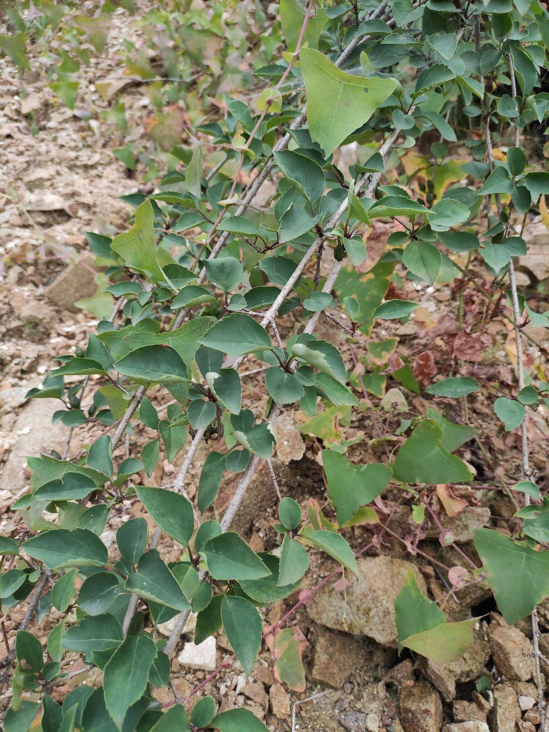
The segment joining the withered reddish leaf near (290, 658) and the thin twig near (273, 478) has a length of 20.9 centimetres.
The green leaf near (338, 99) is roughly 6.0 centimetres across.
The z-distance from the camera to the green leaf near (338, 99) is 38.7 centimetres.
